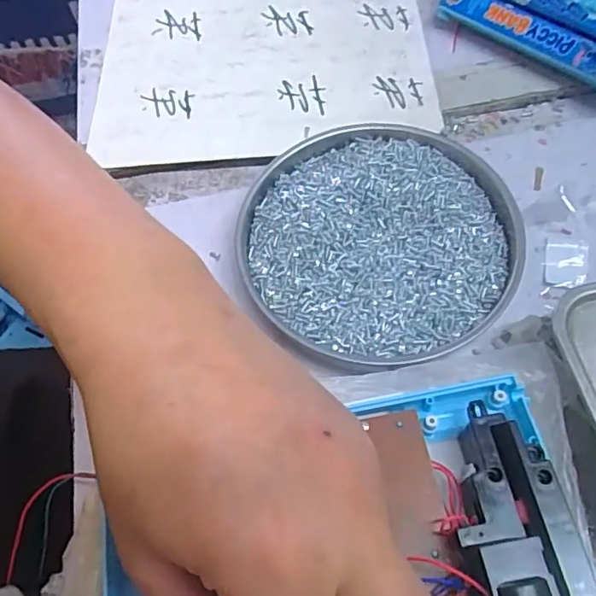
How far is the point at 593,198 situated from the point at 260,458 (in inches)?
10.04

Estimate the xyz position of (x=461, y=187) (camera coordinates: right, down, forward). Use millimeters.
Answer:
(84, -57, 289)

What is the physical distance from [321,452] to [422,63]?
0.933ft

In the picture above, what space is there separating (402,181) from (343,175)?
31 millimetres

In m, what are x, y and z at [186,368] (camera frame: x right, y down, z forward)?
(-0.031, 0.020, 0.157)

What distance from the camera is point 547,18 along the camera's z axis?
32.6cm

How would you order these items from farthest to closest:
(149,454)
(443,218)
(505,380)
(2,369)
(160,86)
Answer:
1. (2,369)
2. (160,86)
3. (443,218)
4. (505,380)
5. (149,454)

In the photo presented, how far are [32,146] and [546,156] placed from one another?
269mm

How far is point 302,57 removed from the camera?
365 millimetres

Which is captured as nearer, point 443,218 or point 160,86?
point 443,218

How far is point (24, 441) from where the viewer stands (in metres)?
0.349

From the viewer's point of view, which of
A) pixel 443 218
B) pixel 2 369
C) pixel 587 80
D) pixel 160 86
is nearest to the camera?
pixel 443 218

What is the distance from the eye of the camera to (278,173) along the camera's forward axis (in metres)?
0.305

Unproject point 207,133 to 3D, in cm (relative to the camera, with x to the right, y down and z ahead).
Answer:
(-5.4, -9.8, 33.3)

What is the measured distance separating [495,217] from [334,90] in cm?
13.3

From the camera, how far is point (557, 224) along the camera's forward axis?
0.299m

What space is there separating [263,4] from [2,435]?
0.334 metres

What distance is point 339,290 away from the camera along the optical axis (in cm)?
27.1

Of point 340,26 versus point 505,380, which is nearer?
point 505,380

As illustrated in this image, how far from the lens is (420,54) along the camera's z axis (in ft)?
1.163

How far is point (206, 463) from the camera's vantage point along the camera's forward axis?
14.0 cm

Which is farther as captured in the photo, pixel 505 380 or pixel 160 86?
pixel 160 86

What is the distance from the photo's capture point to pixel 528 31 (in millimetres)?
328
